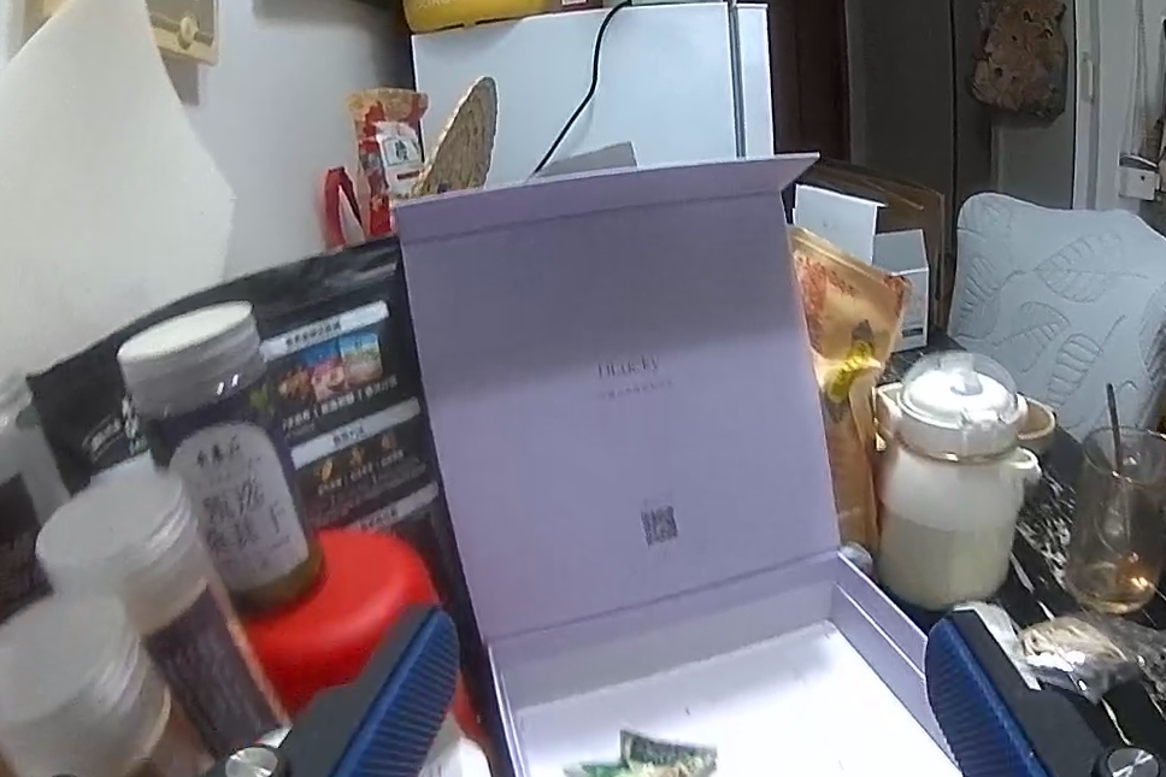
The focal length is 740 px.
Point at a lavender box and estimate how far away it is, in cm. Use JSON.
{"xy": [617, 370], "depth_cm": 40.4}
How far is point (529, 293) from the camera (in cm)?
38.9
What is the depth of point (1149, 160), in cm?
170.7
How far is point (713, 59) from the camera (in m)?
0.968
